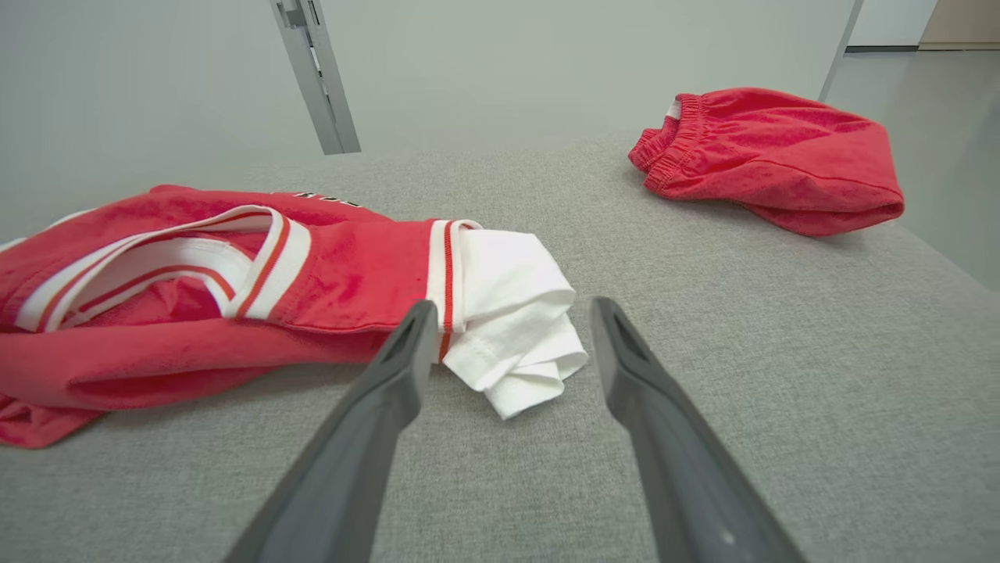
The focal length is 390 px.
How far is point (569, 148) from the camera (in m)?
0.41
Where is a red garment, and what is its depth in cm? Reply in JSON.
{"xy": [762, 149], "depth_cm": 27.9}
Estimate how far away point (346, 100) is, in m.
0.71
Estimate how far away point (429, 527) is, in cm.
14.9
